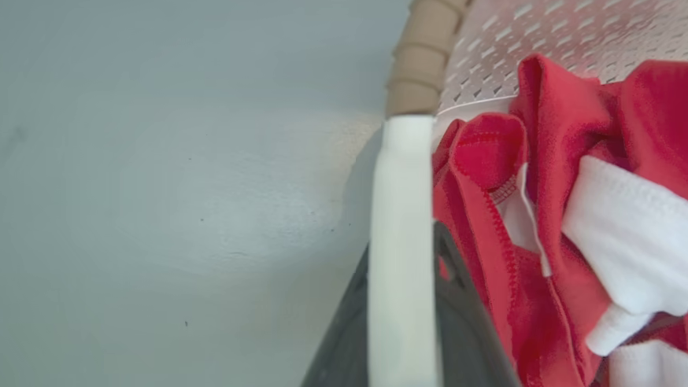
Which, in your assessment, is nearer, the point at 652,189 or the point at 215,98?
the point at 652,189

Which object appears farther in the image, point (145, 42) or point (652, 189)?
point (145, 42)

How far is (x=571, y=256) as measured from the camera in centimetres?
11.6

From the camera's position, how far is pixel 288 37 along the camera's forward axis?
21.2 cm

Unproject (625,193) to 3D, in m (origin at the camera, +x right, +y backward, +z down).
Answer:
(0.084, -0.104, 0.000)

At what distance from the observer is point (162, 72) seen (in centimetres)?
20.7

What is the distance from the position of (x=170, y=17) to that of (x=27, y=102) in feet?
0.249

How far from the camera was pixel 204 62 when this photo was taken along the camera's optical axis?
208 mm

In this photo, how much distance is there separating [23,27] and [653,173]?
267 millimetres

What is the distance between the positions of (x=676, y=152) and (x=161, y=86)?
0.724 feet

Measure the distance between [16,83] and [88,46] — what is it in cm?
3.6

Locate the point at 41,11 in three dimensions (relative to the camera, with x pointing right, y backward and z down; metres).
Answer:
(-0.138, -0.198, -0.084)

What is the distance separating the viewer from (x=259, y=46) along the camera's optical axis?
210mm

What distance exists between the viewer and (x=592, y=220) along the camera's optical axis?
4.32 inches

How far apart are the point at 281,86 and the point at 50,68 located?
0.342 feet

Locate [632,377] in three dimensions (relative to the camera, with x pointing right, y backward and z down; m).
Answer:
(0.103, -0.119, 0.067)

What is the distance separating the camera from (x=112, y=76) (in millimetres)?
204

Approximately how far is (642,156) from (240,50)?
186mm

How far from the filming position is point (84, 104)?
7.97 inches

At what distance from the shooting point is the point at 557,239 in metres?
0.116
